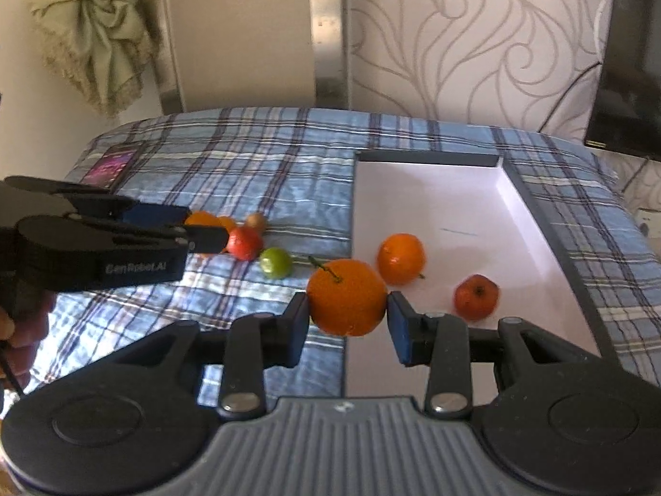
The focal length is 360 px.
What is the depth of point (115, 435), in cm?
4.0
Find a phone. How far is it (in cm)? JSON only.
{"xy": [107, 174], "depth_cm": 42.9}
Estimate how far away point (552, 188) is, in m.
0.397
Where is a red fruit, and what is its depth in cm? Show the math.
Position in the image: (245, 244)
Edges: (240, 259), (250, 228)
Span in pixels = √((250 - 240)² + (259 - 228)²) = 33 px
Real span ≈ 2.9 cm
Distance = focal length · real span / span in pixels = 360 · 2.9 / 33 = 31.6 cm
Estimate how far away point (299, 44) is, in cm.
55.9
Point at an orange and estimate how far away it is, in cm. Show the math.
Position in the image: (346, 293)
Edges: (346, 259), (346, 335)
Span in pixels = 335 - 259 = 76 px
Real span ≈ 3.2 cm
Distance = focal length · real span / span in pixels = 360 · 3.2 / 76 = 15.2 cm
